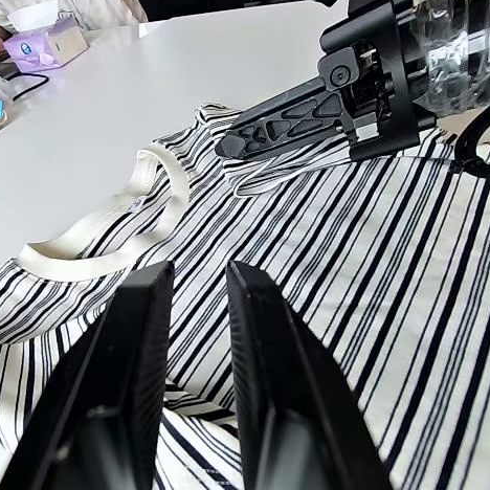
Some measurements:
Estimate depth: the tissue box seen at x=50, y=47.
61.5 cm
